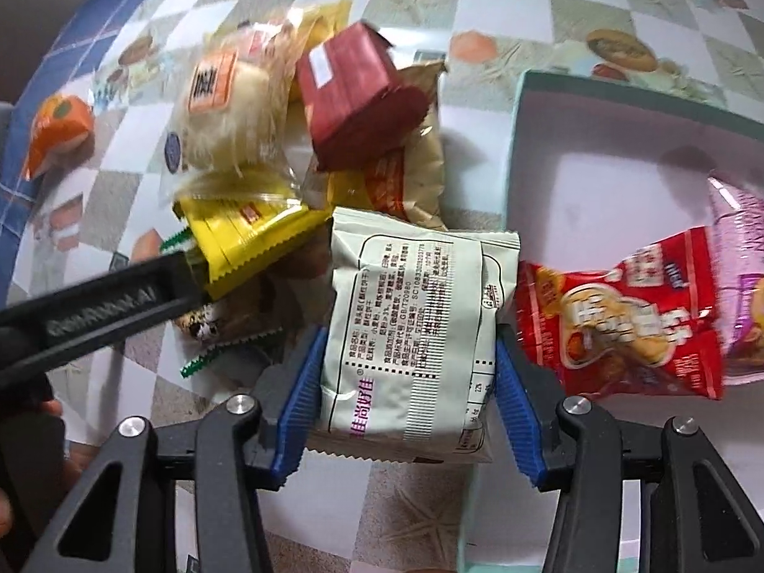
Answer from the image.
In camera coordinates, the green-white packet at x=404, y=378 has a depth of 97 millimetres.
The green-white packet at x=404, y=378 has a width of 46 millimetres.
